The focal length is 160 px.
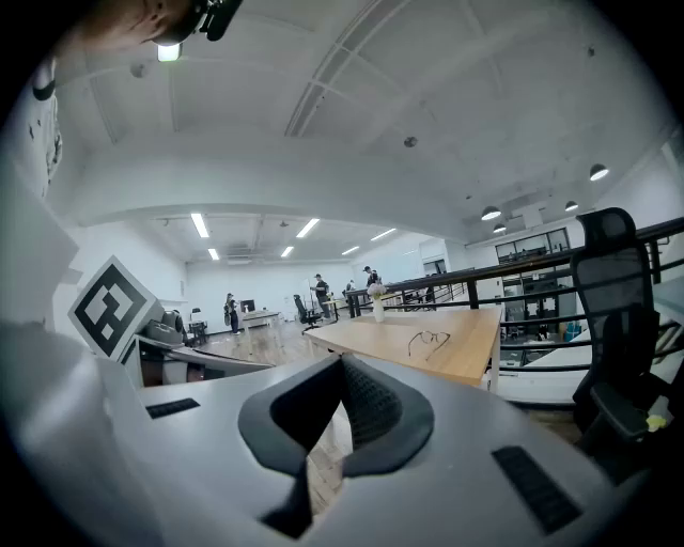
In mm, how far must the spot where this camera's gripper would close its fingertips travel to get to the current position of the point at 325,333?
1052

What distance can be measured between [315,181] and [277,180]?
557 mm

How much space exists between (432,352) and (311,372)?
60.5 centimetres

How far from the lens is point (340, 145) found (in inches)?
93.44

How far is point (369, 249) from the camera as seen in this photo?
19.602 ft

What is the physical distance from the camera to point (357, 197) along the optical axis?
8.214ft

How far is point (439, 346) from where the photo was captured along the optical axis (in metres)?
0.545

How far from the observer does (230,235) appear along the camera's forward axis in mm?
4406

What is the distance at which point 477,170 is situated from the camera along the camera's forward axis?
9.005 feet

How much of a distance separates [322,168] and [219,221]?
10.778ft

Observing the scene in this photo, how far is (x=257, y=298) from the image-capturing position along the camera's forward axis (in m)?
5.678

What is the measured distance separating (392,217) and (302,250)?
3.793 meters

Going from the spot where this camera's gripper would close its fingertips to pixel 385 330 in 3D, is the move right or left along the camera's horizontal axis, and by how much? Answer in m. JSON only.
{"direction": "right", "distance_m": 0.263}

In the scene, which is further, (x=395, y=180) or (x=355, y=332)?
(x=395, y=180)

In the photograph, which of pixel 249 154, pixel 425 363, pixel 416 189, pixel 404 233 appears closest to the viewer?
pixel 425 363

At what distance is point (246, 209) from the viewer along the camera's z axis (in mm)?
1651

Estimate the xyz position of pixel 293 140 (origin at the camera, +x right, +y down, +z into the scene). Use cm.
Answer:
(-73.4, -200.9, 194.5)

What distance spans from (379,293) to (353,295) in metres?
0.964

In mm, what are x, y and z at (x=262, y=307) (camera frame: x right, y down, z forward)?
(-3028, 1219, 5676)

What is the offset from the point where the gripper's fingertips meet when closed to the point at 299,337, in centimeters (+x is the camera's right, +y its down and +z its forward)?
(-110.5, 156.4, 386.5)

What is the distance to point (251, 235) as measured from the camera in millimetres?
4752

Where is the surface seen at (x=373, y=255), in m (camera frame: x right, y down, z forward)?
(1.154, -0.711, 5.931)

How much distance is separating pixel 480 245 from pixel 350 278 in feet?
17.203

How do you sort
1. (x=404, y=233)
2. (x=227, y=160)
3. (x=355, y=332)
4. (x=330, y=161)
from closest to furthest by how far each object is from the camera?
(x=355, y=332) → (x=227, y=160) → (x=330, y=161) → (x=404, y=233)

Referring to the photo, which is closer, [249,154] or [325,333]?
[325,333]

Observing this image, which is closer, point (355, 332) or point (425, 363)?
point (425, 363)

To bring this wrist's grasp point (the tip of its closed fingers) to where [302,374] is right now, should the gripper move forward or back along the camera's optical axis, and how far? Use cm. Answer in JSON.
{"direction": "back", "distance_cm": 3.0}
